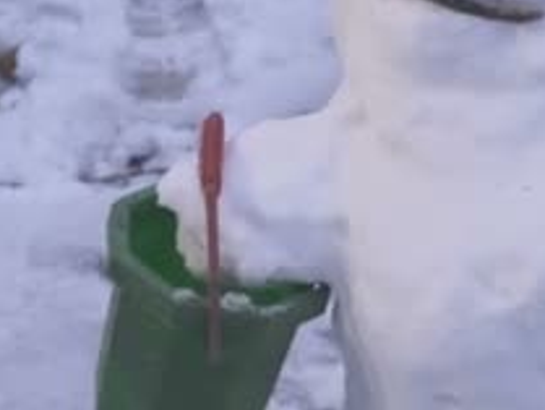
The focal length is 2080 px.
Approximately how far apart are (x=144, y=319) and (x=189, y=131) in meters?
1.24

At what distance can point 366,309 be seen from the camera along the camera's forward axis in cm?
183

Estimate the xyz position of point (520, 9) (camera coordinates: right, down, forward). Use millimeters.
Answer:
(202, -160, 1686)

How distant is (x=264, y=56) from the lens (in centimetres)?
320

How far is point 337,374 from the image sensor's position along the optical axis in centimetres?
273

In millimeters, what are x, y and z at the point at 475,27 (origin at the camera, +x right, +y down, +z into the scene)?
(165, -144, 1683)

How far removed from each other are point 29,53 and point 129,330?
1.37 m

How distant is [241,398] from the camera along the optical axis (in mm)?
1937

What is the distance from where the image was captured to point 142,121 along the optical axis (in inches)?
123

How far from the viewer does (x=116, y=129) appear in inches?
122

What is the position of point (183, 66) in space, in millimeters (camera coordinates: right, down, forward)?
(-136, -213, 3215)

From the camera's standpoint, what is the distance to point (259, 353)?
1918mm

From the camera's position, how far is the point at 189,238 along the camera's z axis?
1.90m

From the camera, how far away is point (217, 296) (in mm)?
1847
